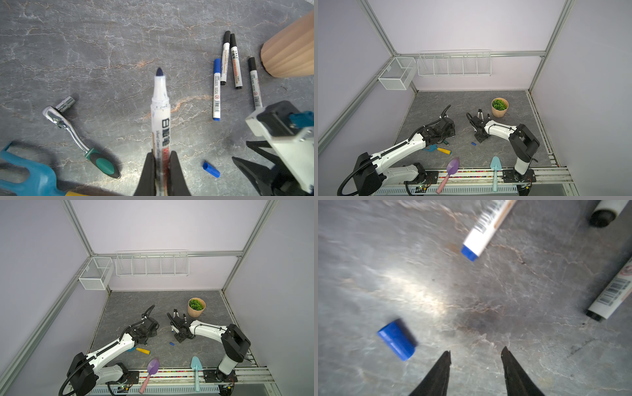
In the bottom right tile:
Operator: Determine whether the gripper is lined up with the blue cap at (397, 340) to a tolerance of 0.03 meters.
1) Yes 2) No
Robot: 2
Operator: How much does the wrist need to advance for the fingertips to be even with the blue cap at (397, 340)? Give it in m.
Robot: 0.011 meters
